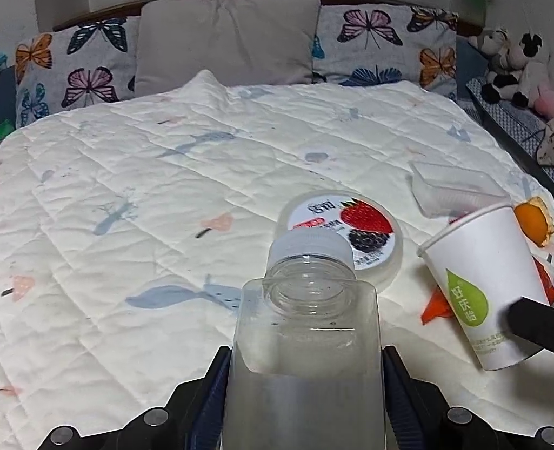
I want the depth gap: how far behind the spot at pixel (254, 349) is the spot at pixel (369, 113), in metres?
The spot at pixel (369, 113) is farther by 0.317 meters.
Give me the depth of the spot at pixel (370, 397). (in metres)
Approximately 0.089 meters.
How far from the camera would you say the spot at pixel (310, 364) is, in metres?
I'd say 0.097 meters.
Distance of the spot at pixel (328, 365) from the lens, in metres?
Around 0.096 meters.
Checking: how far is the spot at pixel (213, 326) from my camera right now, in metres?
Around 0.190 meters.
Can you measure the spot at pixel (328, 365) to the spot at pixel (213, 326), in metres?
It's about 0.110 meters.
